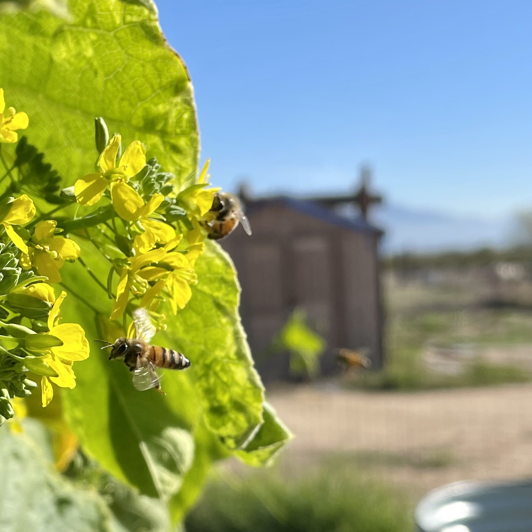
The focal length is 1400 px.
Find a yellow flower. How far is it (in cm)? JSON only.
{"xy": [62, 352], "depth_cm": 24.9}
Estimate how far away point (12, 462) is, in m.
0.31
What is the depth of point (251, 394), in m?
0.27
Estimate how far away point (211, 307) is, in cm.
27.1
